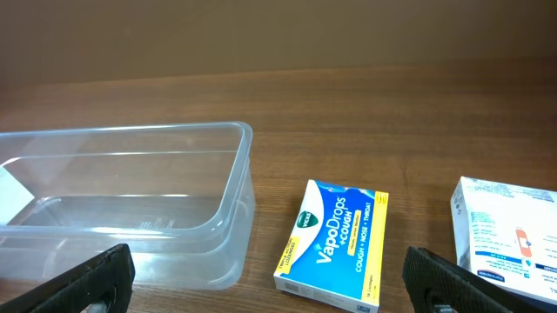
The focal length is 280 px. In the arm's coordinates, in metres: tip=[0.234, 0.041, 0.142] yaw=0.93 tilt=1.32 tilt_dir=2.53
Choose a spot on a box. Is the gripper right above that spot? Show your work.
Box: at (327, 270)
Where the gripper would land: below the picture
Gap right in the picture ≈ 0.026 m
Gap up in the picture ≈ 0.063 m
Picture right, in the arm's axes = (cos(yaw), sin(yaw)) = (cos(0.93), sin(0.93)) = (0.598, 0.802)
Picture up, in the arm's axes = (-sin(yaw), cos(yaw)) = (-0.802, 0.598)
Move = gap right · picture right + gap up · picture up = 0.026 · (0.598, 0.802) + 0.063 · (-0.802, 0.598) = (-0.035, 0.059) m
Target = tip + move = (0.234, 0.041) + (-0.035, 0.059) = (0.199, 0.100) m
Length of the move = √((-0.035)² + 0.059²) = 0.069 m
Lined up (within 0.02 m)? 0.069 ≥ 0.02, so no
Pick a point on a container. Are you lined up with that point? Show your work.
Container: at (144, 186)
Where the gripper would land: below the picture
Gap right in the picture ≈ -0.178 m
Gap up in the picture ≈ 0.188 m
Picture right, in the arm's axes = (cos(yaw), sin(yaw)) = (cos(0.93), sin(0.93)) = (0.598, 0.802)
Picture up, in the arm's axes = (-sin(yaw), cos(yaw)) = (-0.802, 0.598)
Move = gap right · picture right + gap up · picture up = -0.178 · (0.598, 0.802) + 0.188 · (-0.802, 0.598) = (-0.257, -0.030) m
Target = tip + move = (0.234, 0.041) + (-0.257, -0.030) = (-0.023, 0.011) m
Length of the move = √((-0.257)² + (-0.030)²) = 0.259 m
Lined up (within 0.02 m)? 0.259 ≥ 0.02, so no
